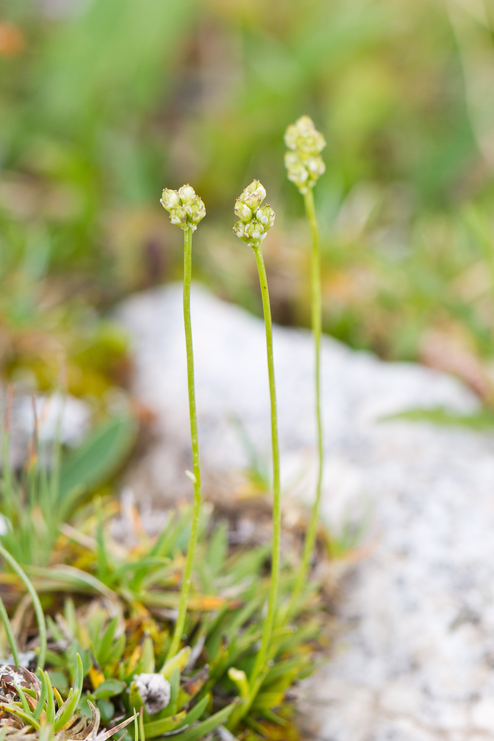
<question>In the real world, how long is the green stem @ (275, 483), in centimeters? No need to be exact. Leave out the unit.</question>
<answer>7</answer>
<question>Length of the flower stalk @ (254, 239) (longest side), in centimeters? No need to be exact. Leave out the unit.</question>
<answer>8</answer>
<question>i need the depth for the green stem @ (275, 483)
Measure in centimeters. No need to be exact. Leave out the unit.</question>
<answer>15</answer>
